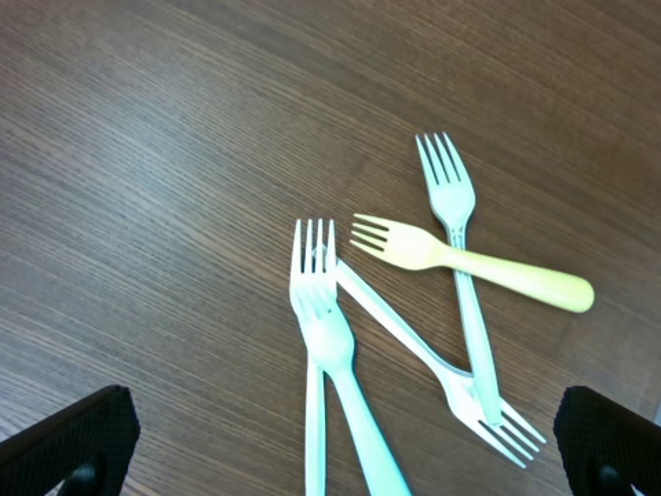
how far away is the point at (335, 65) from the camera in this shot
Roughly 10.9 inches.
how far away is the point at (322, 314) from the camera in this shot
Roughly 9.8 inches.
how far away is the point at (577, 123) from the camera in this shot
Roughly 11.4 inches.
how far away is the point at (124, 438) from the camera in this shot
Roughly 3.7 inches.
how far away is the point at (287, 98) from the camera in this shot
Roughly 10.7 inches.
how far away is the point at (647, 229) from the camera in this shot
Roughly 11.2 inches.
